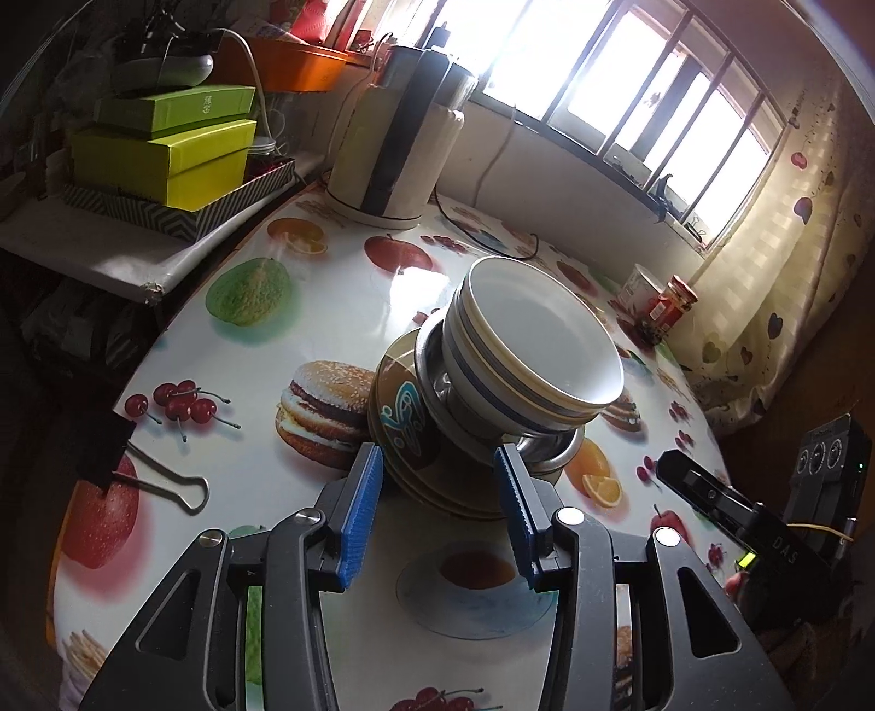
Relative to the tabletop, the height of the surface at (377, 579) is 0.0 centimetres.
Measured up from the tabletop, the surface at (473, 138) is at 12.6 centimetres.
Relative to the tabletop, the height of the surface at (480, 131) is 14.5 centimetres.
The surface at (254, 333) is 0.0 centimetres above the tabletop.
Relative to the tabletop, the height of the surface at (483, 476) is 3.0 centimetres.
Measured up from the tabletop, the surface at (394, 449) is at 3.3 centimetres.
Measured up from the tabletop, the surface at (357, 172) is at 6.1 centimetres.
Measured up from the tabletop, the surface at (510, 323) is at 9.2 centimetres.
